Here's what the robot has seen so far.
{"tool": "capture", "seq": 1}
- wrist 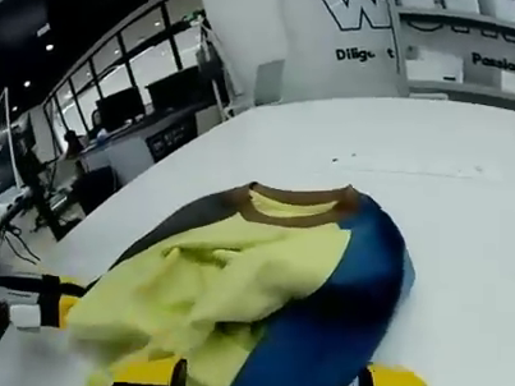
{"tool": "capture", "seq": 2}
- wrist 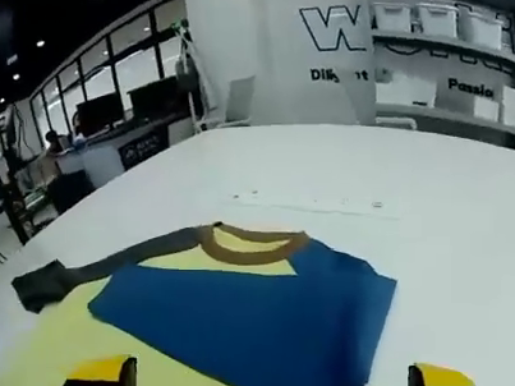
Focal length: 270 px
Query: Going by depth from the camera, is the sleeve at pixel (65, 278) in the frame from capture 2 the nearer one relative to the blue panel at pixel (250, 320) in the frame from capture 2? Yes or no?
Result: No.
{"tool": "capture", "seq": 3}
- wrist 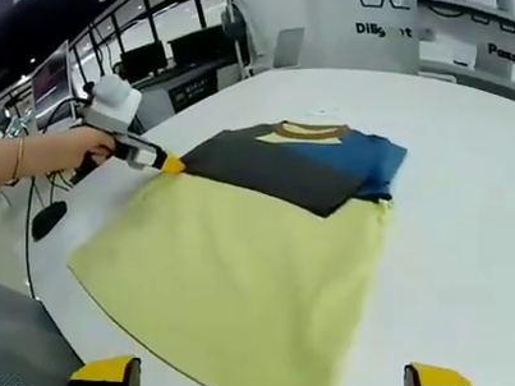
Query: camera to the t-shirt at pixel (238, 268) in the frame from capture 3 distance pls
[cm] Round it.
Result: 24 centimeters.
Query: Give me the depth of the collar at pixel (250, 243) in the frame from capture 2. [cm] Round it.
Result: 32 centimeters.
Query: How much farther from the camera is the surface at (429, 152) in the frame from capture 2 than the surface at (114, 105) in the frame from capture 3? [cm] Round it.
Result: 26 centimeters.
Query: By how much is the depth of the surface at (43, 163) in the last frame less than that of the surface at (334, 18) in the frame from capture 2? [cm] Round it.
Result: 175 centimeters.
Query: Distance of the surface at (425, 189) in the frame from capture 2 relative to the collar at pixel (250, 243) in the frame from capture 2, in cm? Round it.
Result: 31 centimeters.
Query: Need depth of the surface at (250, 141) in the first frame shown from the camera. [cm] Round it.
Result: 62 centimeters.
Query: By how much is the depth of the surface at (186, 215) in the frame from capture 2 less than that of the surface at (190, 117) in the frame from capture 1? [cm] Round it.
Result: 184 centimeters.
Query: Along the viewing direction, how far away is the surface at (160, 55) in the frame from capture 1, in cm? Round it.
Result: 330 centimeters.
